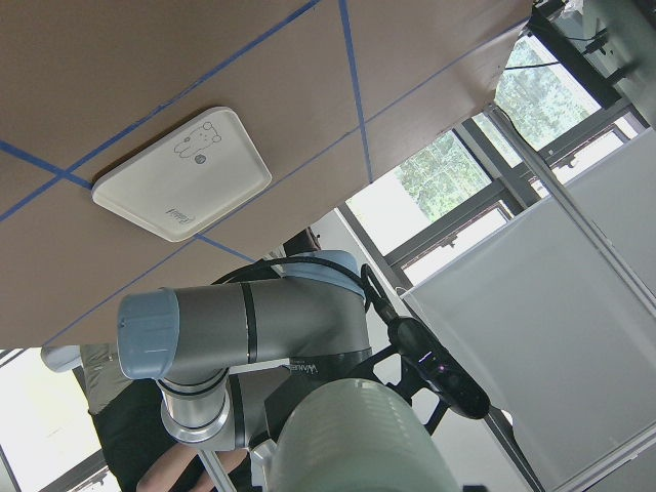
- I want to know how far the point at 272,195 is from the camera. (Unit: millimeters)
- Somewhere near 993 millimeters.
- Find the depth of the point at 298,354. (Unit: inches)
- Maybe 19.1 inches.
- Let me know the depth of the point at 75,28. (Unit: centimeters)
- Roughly 41.6 centimeters.
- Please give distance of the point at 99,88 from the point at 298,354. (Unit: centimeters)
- Estimated: 34.2 centimeters.
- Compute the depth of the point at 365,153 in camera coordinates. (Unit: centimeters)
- Roughly 109.0 centimeters from the viewpoint.
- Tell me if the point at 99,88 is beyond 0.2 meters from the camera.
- yes
